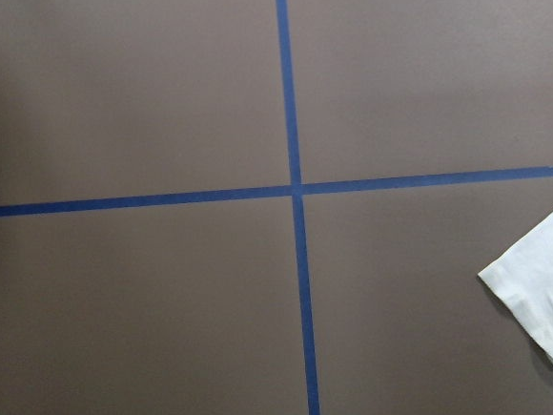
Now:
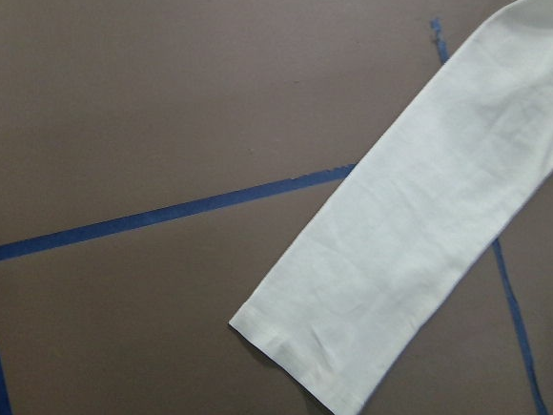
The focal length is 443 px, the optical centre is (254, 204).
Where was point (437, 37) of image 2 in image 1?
out of view
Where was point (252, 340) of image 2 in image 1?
[496, 291]
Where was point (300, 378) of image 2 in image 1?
[531, 331]
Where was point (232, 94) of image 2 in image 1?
[508, 88]
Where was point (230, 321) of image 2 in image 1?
[479, 273]
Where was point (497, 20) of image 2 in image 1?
out of view
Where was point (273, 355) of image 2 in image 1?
[512, 307]
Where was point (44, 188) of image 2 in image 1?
[353, 145]
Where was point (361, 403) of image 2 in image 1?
out of view
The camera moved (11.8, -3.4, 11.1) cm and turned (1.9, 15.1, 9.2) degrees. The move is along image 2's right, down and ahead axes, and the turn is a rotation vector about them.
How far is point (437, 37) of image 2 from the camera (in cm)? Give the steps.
In image 1: out of view, so can't triangulate
Estimated depth ≈ 39.2 cm
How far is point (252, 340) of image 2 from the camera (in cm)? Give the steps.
In image 1: (496, 291)
Lens distortion: small
With the camera's turn undone = (496, 291) rotated by (-1.9, -15.1, -9.2) degrees = (372, 269)
Disparity in x = 372 - 252 = 120 px
Pixels from centre = 372 - 254 = 118 px
Depth = (focal length * move right - pixels from centre * move ahead) / disparity = (443 * 11.8 - 118 * 11.1) / 120 = (5227.4 - 1309.8) / 120 = 3917.6 / 120 = 32.6 cm
